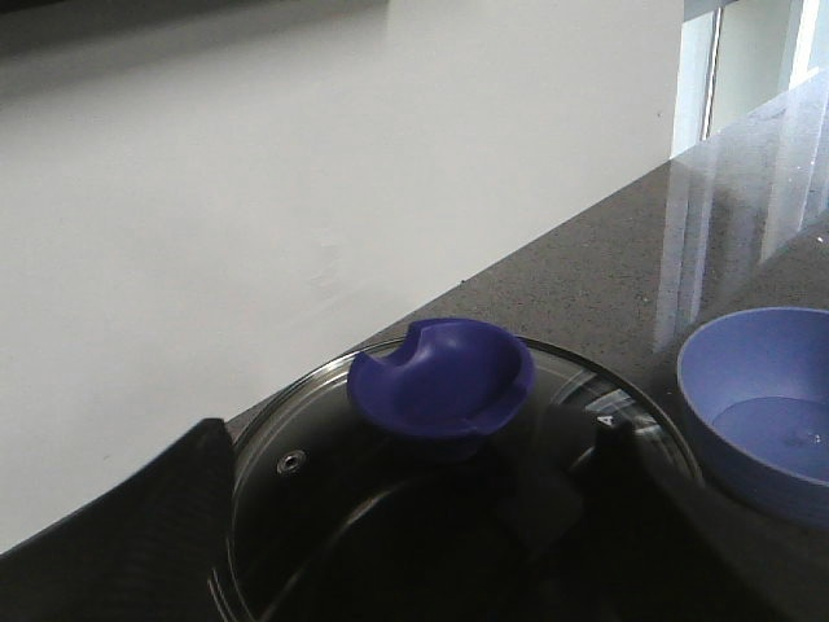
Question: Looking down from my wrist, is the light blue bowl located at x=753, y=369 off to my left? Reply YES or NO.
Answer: NO

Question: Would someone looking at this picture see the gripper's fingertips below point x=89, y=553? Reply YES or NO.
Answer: NO.

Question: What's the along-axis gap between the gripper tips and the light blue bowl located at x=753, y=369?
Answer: Roughly 26.7 centimeters.

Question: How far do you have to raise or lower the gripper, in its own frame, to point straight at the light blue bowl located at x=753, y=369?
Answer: Down 12.4 centimeters.

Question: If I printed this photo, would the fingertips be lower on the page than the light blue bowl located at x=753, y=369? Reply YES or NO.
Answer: YES.

